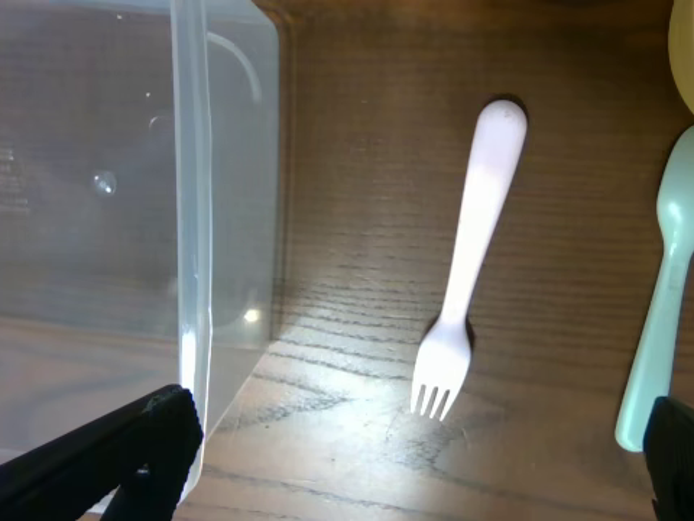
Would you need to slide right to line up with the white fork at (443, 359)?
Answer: yes
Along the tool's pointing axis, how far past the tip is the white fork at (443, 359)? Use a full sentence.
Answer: In the pointing direction, the distance still to close between the jaws and the white fork at (443, 359) is 11.4 centimeters.
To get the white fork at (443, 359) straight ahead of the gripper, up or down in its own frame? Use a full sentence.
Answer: In the gripper's frame, the vertical direction toward the white fork at (443, 359) is down.
